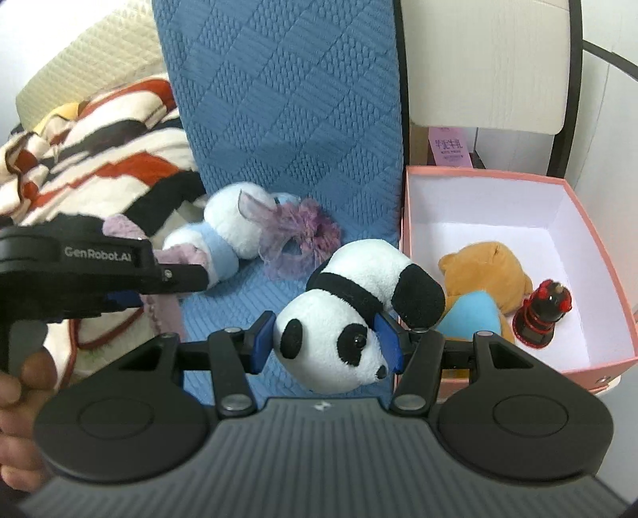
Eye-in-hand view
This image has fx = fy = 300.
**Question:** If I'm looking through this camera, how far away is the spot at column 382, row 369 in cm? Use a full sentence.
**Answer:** The range from the camera to the spot at column 382, row 369 is 12.0 cm.

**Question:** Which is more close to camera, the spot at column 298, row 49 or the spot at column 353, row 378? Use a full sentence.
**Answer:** Looking at the spot at column 298, row 49 and the spot at column 353, row 378, the camera sits closer to the spot at column 353, row 378.

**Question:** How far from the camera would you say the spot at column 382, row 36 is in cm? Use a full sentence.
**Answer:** From the viewpoint of this photo, the spot at column 382, row 36 is 24.3 cm away.

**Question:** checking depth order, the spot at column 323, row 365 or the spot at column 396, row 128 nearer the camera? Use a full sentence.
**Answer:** Weighing the spot at column 323, row 365 against the spot at column 396, row 128 for camera distance, the nearer is the spot at column 323, row 365.

